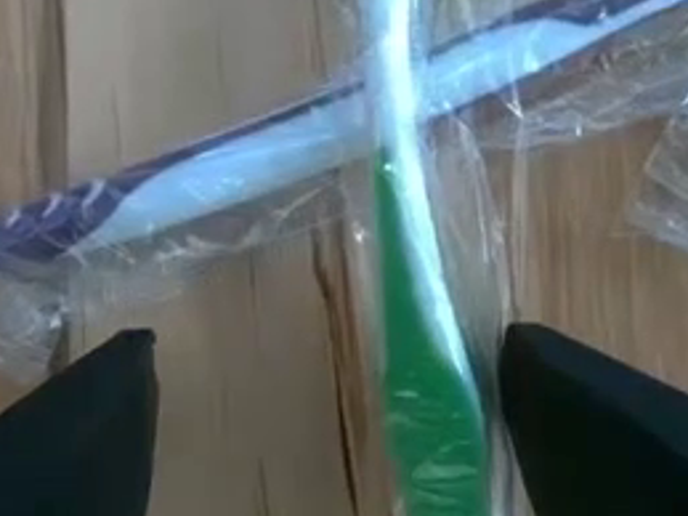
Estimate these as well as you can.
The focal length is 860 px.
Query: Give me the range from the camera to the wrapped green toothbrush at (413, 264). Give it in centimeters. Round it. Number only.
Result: 10
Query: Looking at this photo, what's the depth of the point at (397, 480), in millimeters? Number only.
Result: 104
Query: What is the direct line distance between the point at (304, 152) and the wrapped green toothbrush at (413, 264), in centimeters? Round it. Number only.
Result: 2
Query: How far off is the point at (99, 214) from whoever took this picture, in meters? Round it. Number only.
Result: 0.10
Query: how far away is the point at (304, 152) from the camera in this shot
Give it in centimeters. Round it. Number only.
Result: 10
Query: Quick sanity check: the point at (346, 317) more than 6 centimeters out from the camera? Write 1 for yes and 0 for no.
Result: 1
